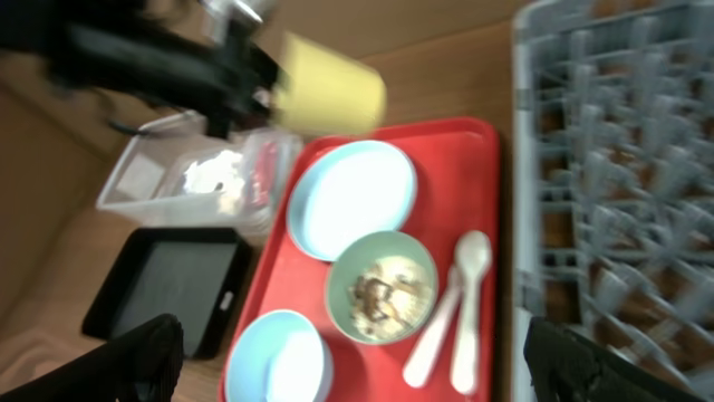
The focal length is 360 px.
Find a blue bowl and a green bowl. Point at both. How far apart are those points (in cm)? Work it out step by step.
Blue bowl: at (281, 369), depth ≈ 41.5 cm
Green bowl: at (380, 245), depth ≈ 41.2 cm
Offset in the image plane ≈ 18.3 cm
Depth offset = 41.5 − 41.2 = 0.3 cm
Total distance = √(offset in the image plane² + depth offset²) = √(18.3² + 0.3²) = 18.3 cm
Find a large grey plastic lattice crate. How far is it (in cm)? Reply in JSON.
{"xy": [614, 57], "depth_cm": 42.9}
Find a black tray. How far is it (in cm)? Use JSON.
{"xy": [176, 275], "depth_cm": 57.6}
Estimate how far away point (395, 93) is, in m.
0.59
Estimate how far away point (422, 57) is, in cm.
60.4
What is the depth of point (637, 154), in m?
0.36
